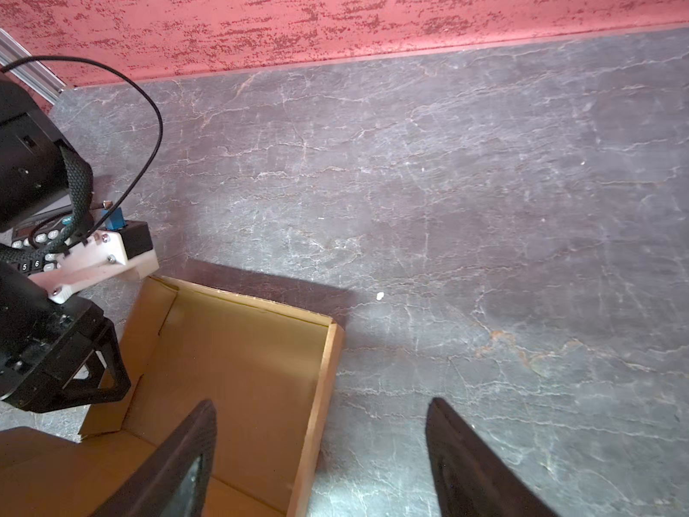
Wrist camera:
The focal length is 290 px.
| the point at (521,451) range from camera | 21.6 cm. |
| the point at (446,389) range from camera | 23.6 cm. |
| the point at (100,168) range from camera | 40.7 cm. |
| the point at (464,335) range from camera | 24.7 cm. |
| the point at (255,169) range from camera | 34.6 cm. |
| the point at (381,152) range from camera | 31.8 cm. |
| the point at (13,327) z-depth | 16.3 cm. |
